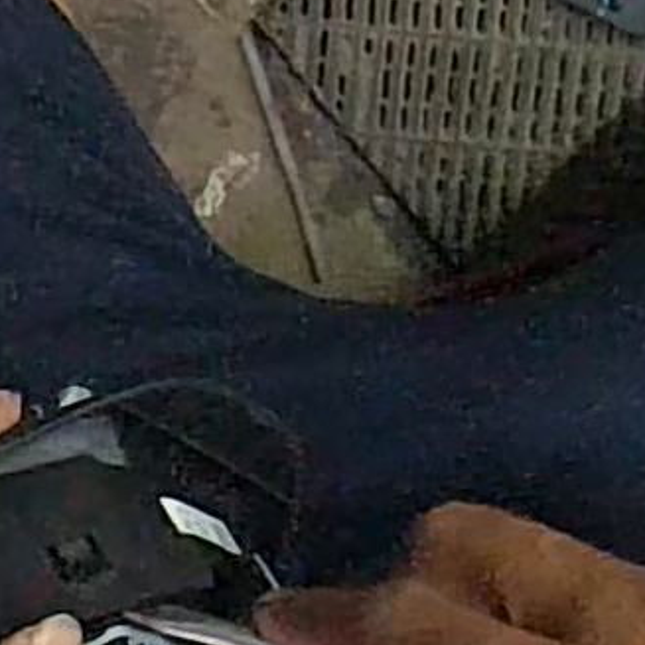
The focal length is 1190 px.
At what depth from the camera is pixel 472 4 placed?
0.70m

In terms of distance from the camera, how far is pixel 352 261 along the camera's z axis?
0.73 metres

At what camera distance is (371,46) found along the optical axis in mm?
694

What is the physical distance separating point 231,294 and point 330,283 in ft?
1.05

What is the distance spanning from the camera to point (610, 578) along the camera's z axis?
214mm

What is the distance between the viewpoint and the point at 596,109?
70.6 centimetres

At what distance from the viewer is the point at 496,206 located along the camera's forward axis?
0.72m

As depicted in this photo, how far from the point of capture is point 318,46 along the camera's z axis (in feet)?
2.28

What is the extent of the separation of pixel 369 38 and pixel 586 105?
0.14 meters

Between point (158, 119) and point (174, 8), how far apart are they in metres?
0.07

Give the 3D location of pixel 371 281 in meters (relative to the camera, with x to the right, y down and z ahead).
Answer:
(0.030, -0.026, 0.731)

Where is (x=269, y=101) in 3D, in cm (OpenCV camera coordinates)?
(-3.2, -13.3, 71.2)

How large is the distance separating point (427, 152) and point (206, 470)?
380mm

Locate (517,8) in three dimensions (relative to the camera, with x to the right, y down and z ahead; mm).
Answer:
(115, -185, 697)

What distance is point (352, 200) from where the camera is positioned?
28.29 inches

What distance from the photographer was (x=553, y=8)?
69.6 cm
